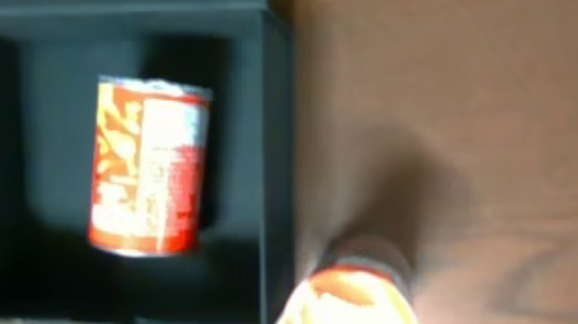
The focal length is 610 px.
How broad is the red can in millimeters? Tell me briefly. My estimate is 62 millimetres.
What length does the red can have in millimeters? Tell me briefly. Approximately 102 millimetres.
